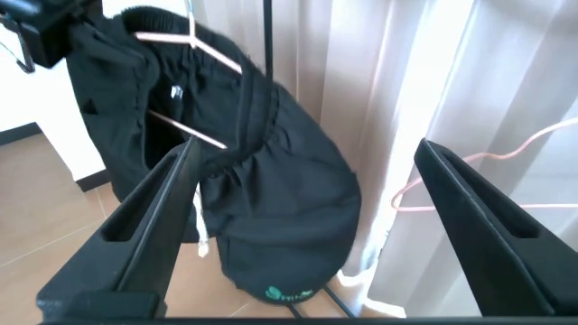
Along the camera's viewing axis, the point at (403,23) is 60.1 cm out.
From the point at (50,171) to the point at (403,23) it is 197.6 cm.
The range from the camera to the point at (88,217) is 144.3 cm.
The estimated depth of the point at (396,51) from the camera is 64.1 cm.
